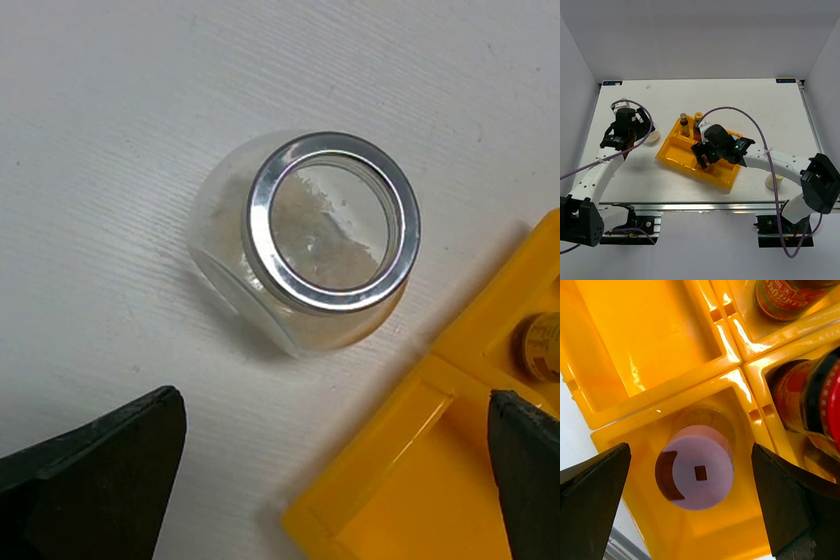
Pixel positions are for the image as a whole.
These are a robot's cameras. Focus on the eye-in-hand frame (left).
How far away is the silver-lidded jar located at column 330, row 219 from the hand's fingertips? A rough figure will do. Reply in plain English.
Looks like 3 inches.
